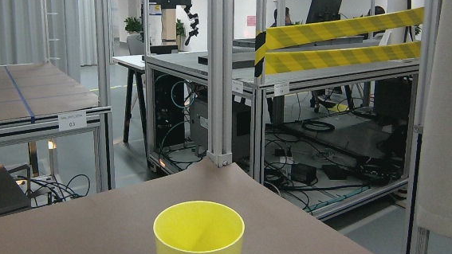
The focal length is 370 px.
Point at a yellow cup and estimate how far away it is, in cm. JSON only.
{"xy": [195, 232], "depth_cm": 35.6}
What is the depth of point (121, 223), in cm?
49.2
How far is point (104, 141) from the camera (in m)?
1.156
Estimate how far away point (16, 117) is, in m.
1.041
